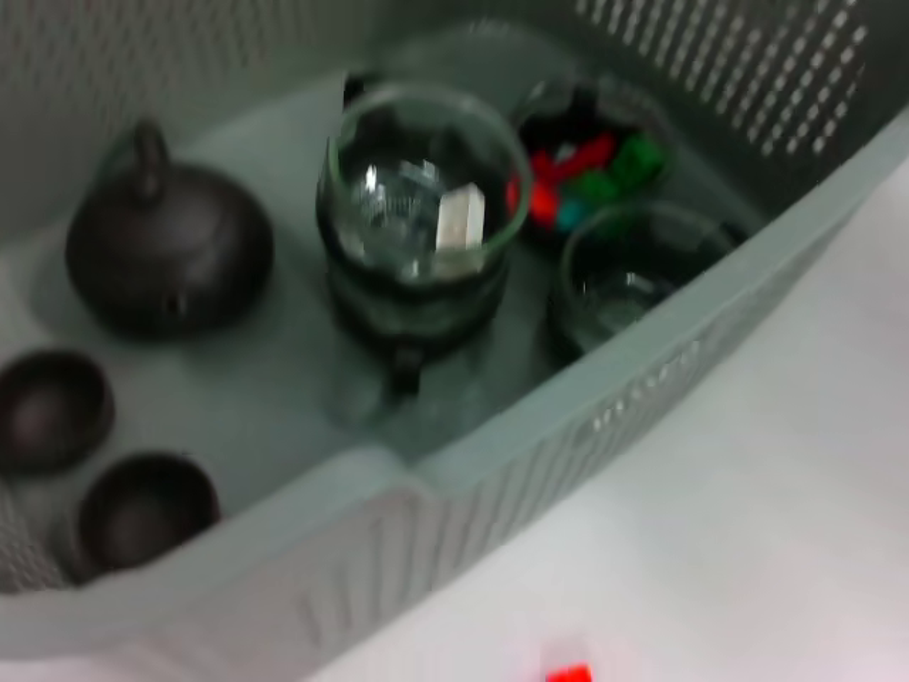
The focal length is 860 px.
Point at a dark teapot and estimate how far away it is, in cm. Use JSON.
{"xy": [168, 245], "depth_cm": 32.8}
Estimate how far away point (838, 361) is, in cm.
38.5
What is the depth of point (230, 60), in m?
0.40
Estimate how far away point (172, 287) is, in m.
0.33
